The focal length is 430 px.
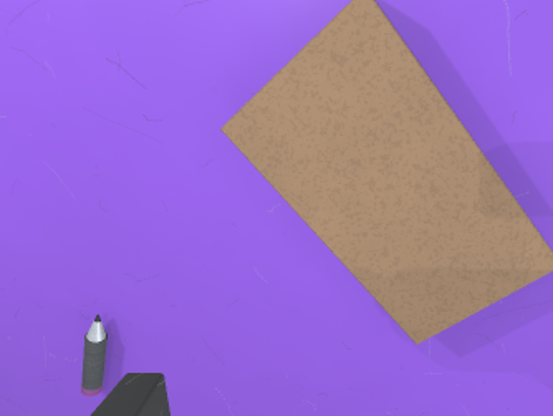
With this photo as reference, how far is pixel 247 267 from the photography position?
0.311 m

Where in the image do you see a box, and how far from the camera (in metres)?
[389,176], 0.232 metres

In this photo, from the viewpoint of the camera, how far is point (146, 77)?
10.93 inches

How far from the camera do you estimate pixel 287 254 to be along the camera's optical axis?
29.9 cm

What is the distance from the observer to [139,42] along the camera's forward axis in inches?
10.66

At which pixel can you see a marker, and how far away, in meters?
[93, 358], 0.364 meters

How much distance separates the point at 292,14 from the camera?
9.52 inches

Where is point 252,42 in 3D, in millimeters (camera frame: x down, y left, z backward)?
(-91, 10, -253)

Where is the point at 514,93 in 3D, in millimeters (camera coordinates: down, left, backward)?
(-62, -131, -224)

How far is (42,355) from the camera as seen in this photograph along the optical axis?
40.1 cm

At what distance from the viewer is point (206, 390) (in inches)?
14.59

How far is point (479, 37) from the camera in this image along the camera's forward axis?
219 mm
